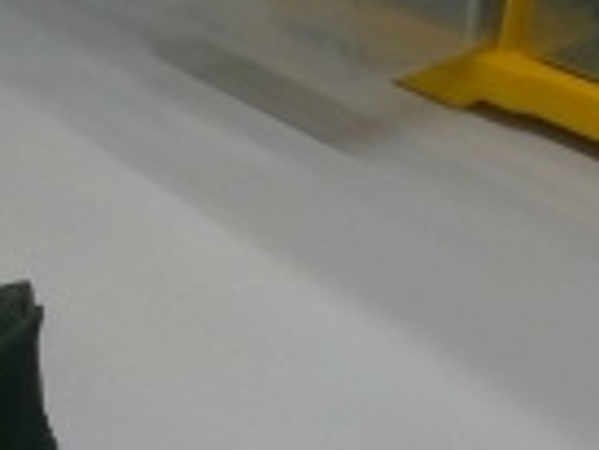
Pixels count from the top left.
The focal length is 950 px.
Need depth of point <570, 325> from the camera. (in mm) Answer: The depth is 252 mm.
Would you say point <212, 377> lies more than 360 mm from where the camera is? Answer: No
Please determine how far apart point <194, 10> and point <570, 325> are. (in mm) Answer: Around 188 mm, point to point.
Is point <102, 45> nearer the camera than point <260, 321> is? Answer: No
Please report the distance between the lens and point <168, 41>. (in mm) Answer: About 423 mm.
